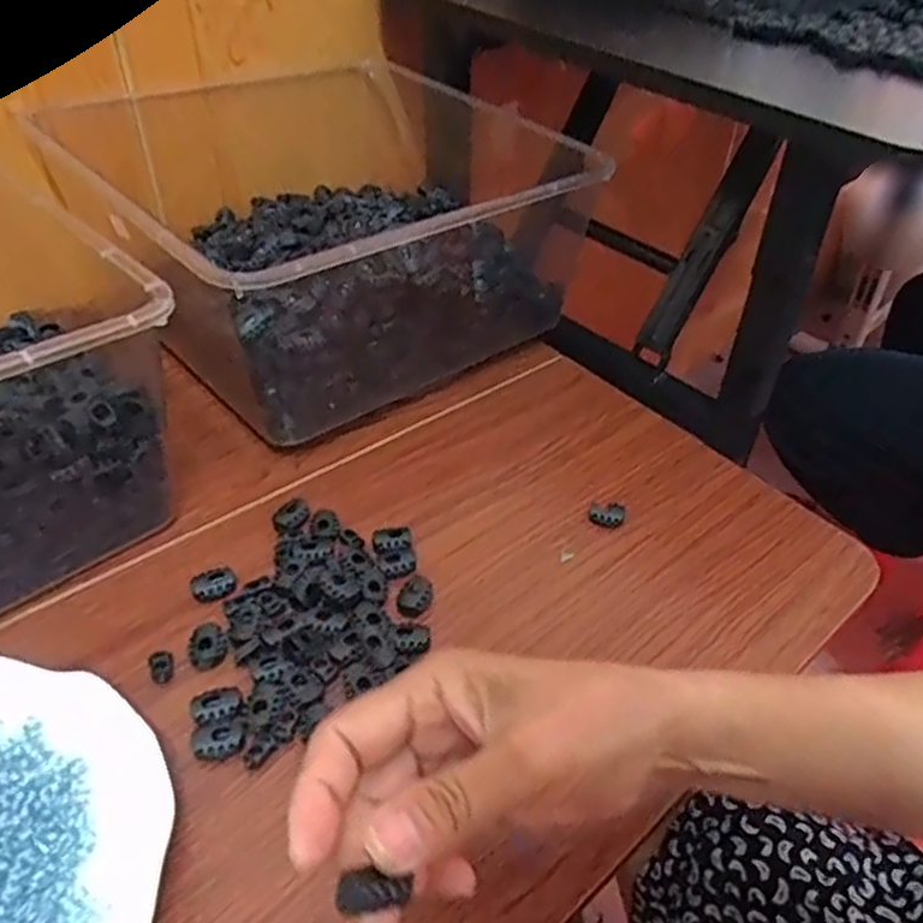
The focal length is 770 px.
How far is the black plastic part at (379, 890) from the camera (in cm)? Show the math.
Opposite edges: (334, 897), (414, 881)
Actual span ~ 2.3 cm
Span in pixels = sqrt((414 - 334)**2 + (897 - 881)**2) = 82 px
Distance from the camera = focal length * actual span / span in pixels = 770 * 2.3 / 82 = 21.6 cm
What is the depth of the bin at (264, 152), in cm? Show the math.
Opposite edges: (89, 222), (599, 151)
Actual span ~ 39.7 cm
Span in pixels = sqrt((599 - 89)**2 + (222 - 151)**2) = 515 px
Distance from the camera = focal length * actual span / span in pixels = 770 * 39.7 / 515 = 59.4 cm
